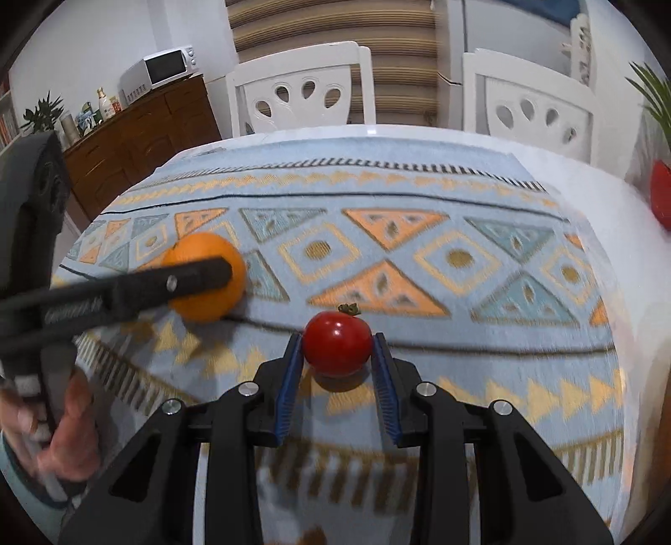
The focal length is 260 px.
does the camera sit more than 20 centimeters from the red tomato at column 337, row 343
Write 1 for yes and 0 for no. 0
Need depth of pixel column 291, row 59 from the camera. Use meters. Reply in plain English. The range from the camera to pixel column 291, row 59 is 0.441 meters.
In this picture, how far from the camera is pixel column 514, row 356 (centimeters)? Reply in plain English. Looking through the camera, pixel column 514, row 356 is about 11.7 centimeters away.
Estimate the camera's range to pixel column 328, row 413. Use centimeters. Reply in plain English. Relative to the camera, pixel column 328, row 413 sits at a depth of 11.8 centimeters.
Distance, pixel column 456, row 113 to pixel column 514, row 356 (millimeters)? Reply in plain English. The Euclidean distance from pixel column 456, row 113 to pixel column 514, row 356 measures 1016 millimeters.
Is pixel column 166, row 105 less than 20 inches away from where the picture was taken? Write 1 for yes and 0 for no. 0
